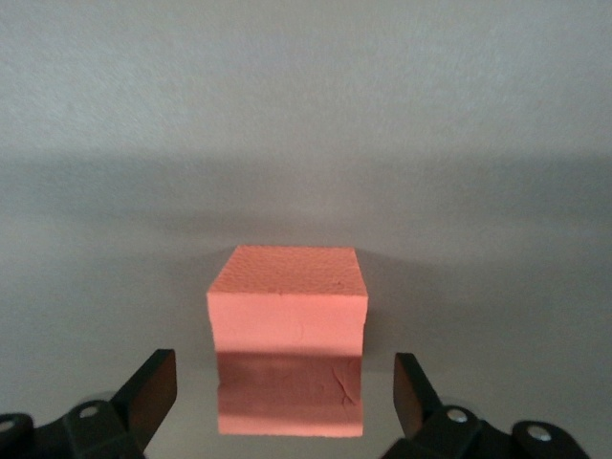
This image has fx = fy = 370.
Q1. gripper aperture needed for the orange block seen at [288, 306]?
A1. 55 mm

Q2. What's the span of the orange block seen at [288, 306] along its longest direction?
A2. 79 mm

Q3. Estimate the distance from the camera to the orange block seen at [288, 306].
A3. 134 mm

